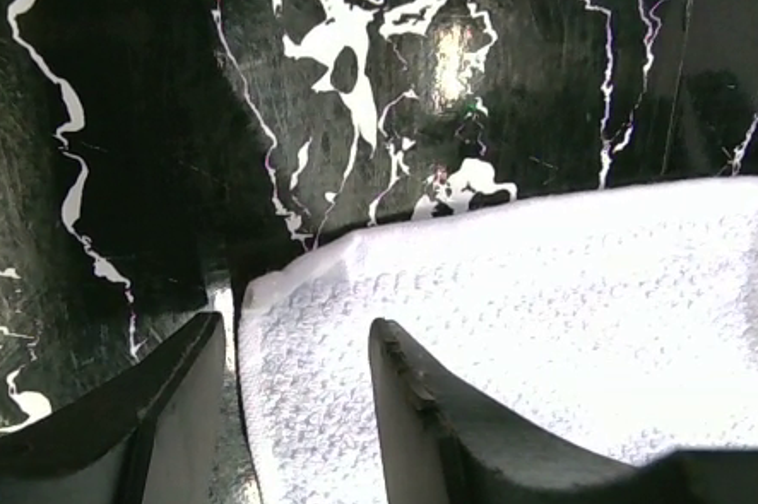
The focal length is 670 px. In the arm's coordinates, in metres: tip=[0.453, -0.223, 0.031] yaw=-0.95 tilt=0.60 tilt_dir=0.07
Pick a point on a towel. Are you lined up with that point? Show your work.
Towel: pixel (642, 318)
Spot straight below the gripper: (277, 306)
Gap right in the image ~ 0.115 m
Gap up in the image ~ -0.020 m
Image right, in the arm's axes = (cos(yaw), sin(yaw)) = (cos(-0.95), sin(-0.95)) = (0.582, -0.813)
Image up, in the arm's axes = (-sin(yaw), cos(yaw)) = (0.813, 0.582)
Move = gap right * image right + gap up * image up = 0.115 * (0.582, -0.813) + (-0.020) * (0.813, 0.582) = (0.051, -0.105) m
Target = tip + move = (0.453, -0.223) + (0.051, -0.105) = (0.504, -0.328) m
Distance to move = sqrt(0.051**2 + (-0.105)**2) = 0.117 m
Lined up (within 0.02 m)? 0.117 >= 0.02, so no
